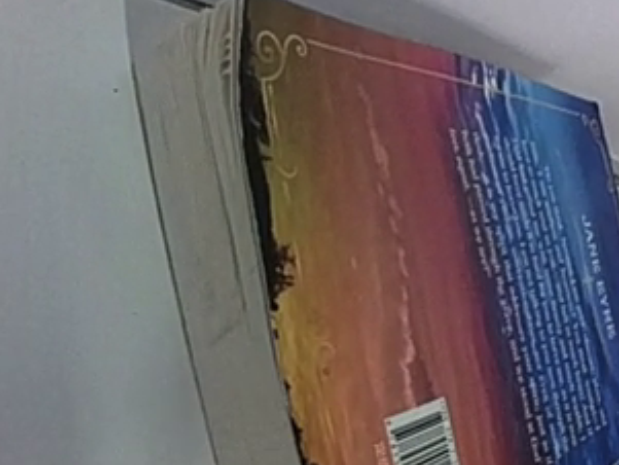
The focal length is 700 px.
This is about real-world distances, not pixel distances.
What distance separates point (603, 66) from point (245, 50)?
233mm

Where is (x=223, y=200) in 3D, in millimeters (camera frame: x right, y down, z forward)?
(-17, -6, 141)

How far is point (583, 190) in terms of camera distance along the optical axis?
10.04 inches

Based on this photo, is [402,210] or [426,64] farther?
[426,64]

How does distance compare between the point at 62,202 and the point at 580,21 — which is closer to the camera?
the point at 62,202

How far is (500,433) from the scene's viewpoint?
0.17 m

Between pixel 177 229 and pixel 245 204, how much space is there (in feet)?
0.08

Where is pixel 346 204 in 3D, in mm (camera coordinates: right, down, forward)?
(8, -6, 154)

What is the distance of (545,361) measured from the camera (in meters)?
0.20

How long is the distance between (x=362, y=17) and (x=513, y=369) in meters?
0.14

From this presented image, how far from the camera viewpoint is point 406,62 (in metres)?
0.19

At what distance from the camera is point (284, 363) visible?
0.13 m

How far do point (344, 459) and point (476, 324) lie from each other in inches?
2.45

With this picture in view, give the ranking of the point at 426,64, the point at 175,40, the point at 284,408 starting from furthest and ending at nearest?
the point at 426,64 → the point at 175,40 → the point at 284,408

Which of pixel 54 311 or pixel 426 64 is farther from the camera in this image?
pixel 426 64

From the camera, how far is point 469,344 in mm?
175

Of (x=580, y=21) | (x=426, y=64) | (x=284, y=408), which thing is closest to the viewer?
(x=284, y=408)

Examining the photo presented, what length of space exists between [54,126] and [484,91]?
0.435 feet

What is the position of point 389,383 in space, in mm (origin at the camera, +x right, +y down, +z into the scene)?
(18, 33, 150)

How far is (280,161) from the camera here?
0.468 ft

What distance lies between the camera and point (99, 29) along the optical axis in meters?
0.16

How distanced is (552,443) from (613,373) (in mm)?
59

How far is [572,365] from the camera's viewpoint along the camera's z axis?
0.21m
